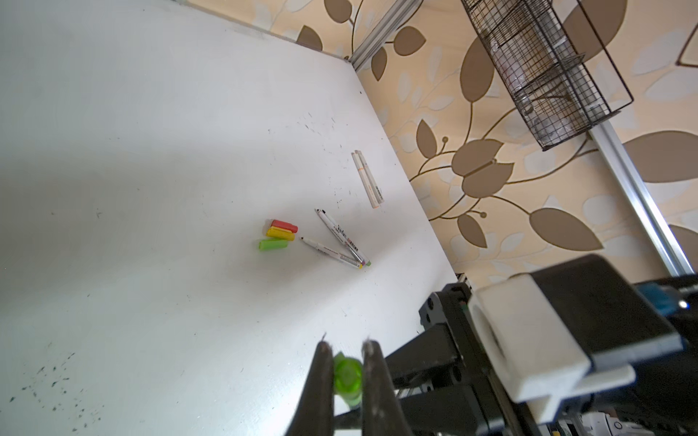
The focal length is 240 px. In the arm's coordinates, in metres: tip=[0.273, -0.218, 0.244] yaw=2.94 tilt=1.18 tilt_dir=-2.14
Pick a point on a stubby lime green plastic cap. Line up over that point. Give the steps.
Stubby lime green plastic cap: at (347, 377)
Where the gripper would land: (344, 358)
Error right in the image ≈ 0.002 m
Error up in the image ≈ -0.006 m
Image right, in the arm's axes = (cos(yaw), sin(yaw)) = (cos(2.94), sin(2.94)) = (-0.980, 0.200)
Image up, in the arm's axes = (-sin(yaw), cos(yaw)) = (-0.200, -0.980)
Move = error right * image right + error up * image up = 0.002 * (-0.980, 0.200) + (-0.006) * (-0.200, -0.980) = (-0.001, 0.006) m
Target = tip + move = (0.273, -0.218) + (-0.001, 0.006) = (0.272, -0.212) m
Length of the move = sqrt((-0.001)^2 + 0.006^2) = 0.006 m
Lined up already (within 0.02 m)? 0.006 < 0.02, so yes
